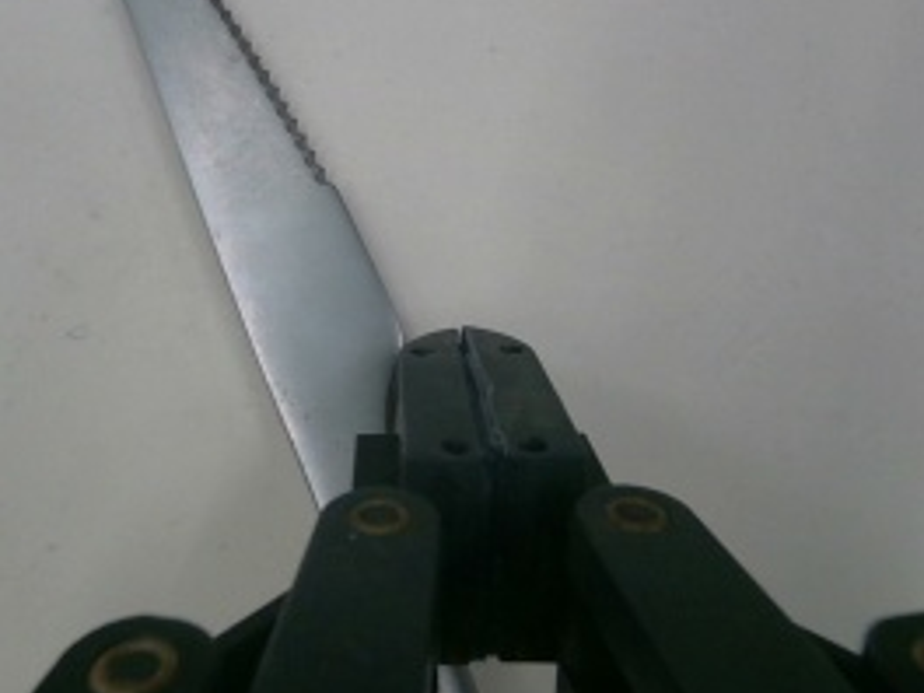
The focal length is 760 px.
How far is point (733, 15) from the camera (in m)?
0.130
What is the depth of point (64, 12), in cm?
12.2
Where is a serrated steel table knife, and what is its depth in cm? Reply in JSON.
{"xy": [320, 316], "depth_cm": 9.7}
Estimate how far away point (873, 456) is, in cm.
11.7
